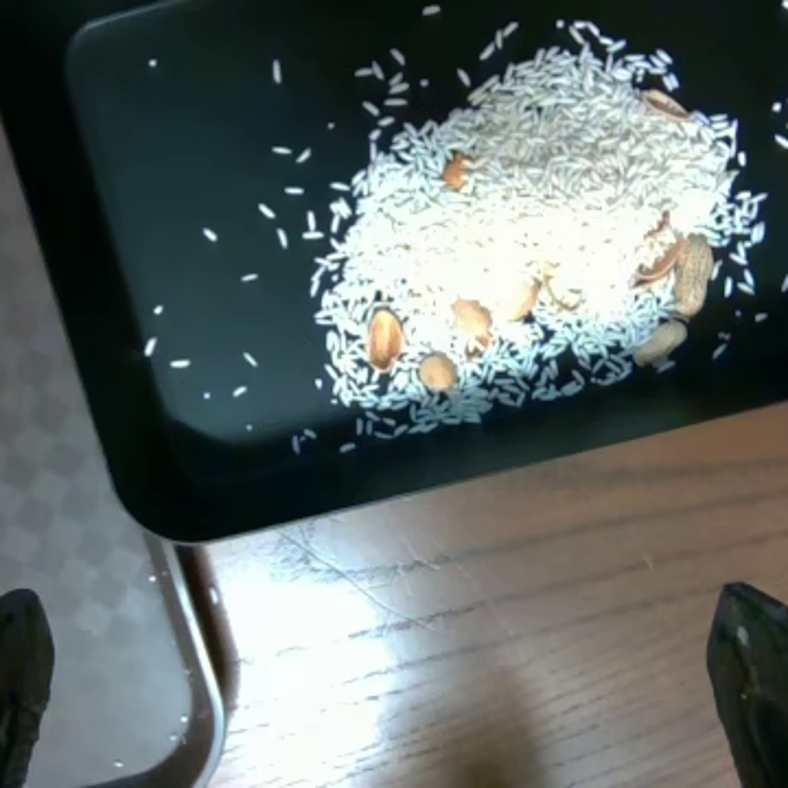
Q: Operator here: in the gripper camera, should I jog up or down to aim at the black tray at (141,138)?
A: up
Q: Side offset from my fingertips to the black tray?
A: left 79 mm
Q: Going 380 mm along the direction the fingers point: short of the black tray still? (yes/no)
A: no
